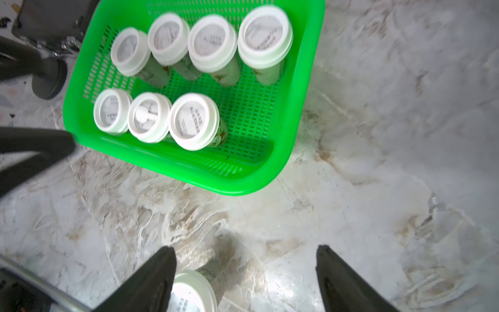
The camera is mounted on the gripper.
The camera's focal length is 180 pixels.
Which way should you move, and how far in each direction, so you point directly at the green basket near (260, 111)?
Right by 22 millimeters, up by 19 millimeters.
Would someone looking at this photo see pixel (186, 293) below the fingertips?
Yes.
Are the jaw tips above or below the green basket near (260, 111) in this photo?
Below.
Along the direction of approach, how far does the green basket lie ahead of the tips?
About 226 millimeters.
